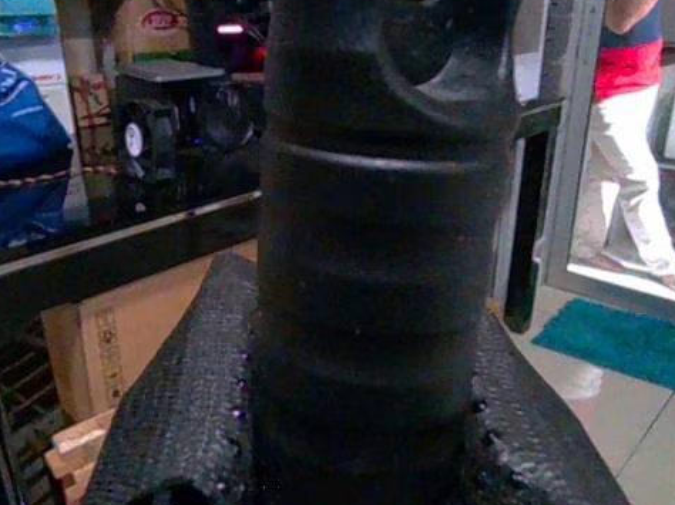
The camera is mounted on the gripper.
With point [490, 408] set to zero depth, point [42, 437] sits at 639mm.
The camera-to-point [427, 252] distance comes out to 59mm.
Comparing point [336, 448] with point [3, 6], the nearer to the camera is point [336, 448].
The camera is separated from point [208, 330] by 70mm.
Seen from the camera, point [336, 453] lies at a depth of 63mm.
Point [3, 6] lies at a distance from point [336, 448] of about 1211mm.
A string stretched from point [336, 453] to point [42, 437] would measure 770mm.
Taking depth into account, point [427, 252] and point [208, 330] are 28mm apart.
